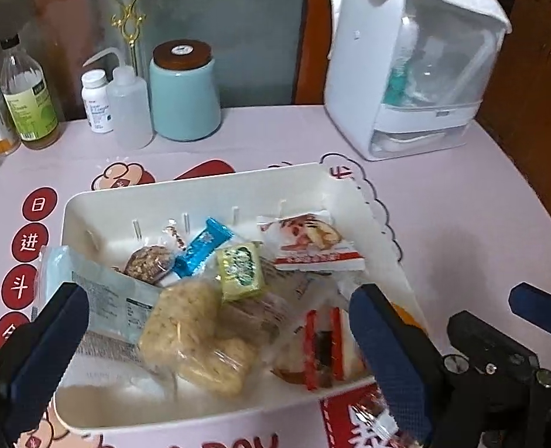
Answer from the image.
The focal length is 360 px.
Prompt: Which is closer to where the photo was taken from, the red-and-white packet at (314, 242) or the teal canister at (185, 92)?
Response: The red-and-white packet

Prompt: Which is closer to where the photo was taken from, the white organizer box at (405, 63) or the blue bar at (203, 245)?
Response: The blue bar

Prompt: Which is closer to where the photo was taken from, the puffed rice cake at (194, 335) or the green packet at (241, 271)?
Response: The puffed rice cake

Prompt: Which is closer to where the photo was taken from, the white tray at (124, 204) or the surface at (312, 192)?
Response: The white tray at (124, 204)

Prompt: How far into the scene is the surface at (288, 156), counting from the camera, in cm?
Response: About 54.5 cm

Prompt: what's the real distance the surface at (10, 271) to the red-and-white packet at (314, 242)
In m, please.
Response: About 0.365 m

